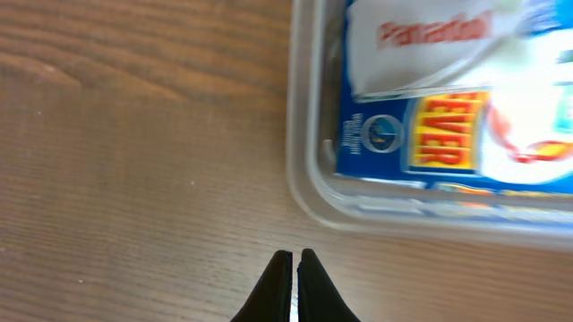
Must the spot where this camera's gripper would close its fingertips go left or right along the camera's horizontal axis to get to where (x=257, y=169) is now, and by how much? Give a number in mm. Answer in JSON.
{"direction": "left", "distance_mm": 20}

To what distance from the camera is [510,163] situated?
14.9 cm

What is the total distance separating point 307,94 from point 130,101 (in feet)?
0.40

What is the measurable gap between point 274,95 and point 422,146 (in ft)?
0.32

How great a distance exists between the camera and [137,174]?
196 millimetres

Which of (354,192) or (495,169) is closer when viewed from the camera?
(495,169)

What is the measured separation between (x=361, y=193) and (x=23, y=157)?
0.23 metres

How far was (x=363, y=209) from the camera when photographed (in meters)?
0.19

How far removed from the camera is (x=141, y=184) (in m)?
0.20

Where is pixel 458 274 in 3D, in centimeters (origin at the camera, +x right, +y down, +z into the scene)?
(10.9, 7.2, 18.5)

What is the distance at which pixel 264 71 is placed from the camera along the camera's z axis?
0.641 feet

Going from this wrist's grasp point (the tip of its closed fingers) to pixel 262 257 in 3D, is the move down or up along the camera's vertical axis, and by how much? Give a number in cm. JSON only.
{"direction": "down", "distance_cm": 2.9}

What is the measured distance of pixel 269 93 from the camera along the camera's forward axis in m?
0.20

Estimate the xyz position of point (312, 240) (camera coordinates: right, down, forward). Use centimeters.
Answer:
(1.5, 5.1, 19.0)

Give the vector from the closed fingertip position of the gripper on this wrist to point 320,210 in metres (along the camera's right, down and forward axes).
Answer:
(0.022, -0.002, 0.095)

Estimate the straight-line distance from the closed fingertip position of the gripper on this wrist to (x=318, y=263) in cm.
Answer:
1.8

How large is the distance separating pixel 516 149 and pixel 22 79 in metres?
0.31

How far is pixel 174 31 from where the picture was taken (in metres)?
0.20

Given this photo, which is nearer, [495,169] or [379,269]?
[495,169]

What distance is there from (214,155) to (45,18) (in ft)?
0.51

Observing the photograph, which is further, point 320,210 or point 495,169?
point 320,210

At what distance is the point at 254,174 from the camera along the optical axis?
19.3 centimetres

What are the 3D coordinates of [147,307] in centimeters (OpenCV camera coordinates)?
(-9.4, 9.7, 19.3)

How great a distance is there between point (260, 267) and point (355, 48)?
14.5cm

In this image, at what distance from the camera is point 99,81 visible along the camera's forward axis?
0.656 ft
